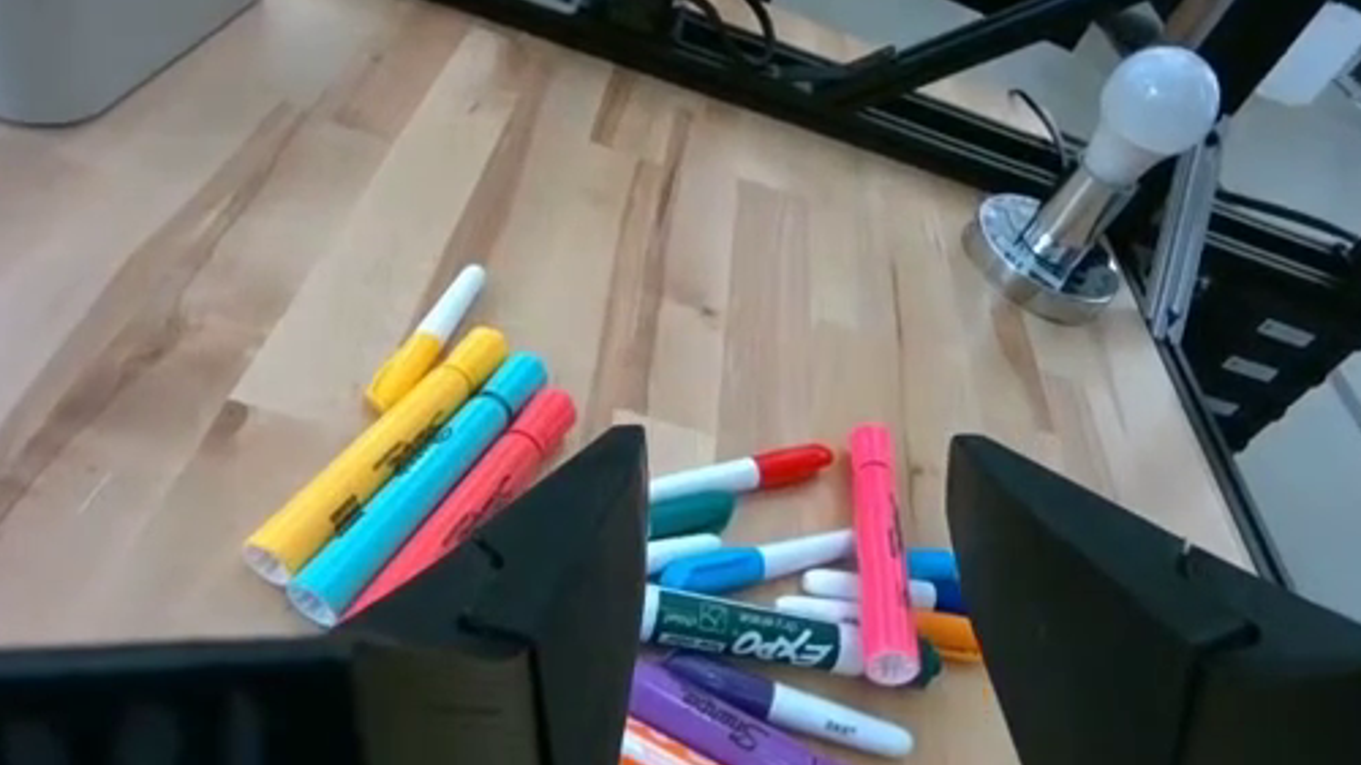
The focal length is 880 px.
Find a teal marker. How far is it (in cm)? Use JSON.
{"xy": [355, 556], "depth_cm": 25.8}
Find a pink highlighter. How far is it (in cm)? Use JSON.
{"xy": [888, 619], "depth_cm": 29.0}
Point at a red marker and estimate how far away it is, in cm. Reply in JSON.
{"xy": [499, 475], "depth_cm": 29.7}
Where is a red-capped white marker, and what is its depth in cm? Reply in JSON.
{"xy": [771, 469], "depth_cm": 34.7}
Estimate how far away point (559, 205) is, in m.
0.436
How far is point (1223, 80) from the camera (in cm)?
54.5
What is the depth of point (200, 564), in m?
0.257
